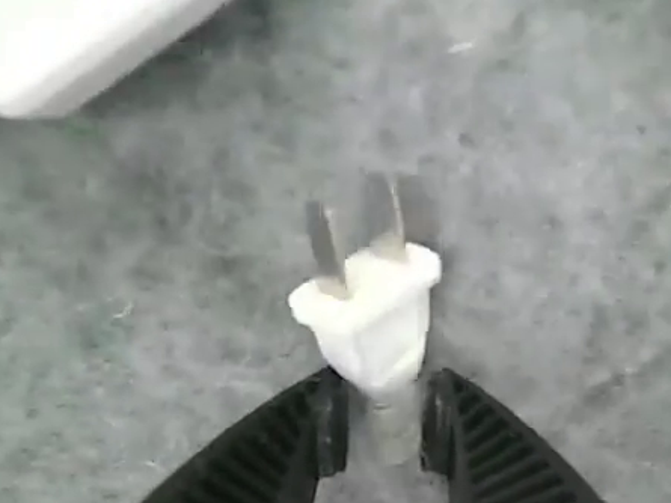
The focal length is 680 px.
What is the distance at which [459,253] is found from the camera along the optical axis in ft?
0.380

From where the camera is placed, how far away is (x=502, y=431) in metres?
0.106

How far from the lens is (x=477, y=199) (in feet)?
0.372

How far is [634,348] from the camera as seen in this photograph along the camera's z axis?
0.119 m

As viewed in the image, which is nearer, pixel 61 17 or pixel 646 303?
pixel 61 17

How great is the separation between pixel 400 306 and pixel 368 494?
4.5 centimetres

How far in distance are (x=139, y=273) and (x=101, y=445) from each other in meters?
0.034

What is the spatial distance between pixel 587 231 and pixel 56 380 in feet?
0.316

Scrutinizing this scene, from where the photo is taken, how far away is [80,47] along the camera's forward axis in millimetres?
88

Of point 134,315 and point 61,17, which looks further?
point 134,315

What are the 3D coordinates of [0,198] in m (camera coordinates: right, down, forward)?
(-0.053, -0.008, 0.116)

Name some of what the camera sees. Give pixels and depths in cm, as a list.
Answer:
- grey mat [665, 225]: 11.3 cm

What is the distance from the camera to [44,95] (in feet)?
0.298

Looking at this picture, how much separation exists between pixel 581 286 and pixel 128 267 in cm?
7.8

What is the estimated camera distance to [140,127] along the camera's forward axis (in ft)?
0.368

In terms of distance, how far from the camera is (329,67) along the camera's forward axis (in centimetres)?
10.9

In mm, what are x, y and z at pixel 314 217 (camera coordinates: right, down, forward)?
(-3, -6, 115)
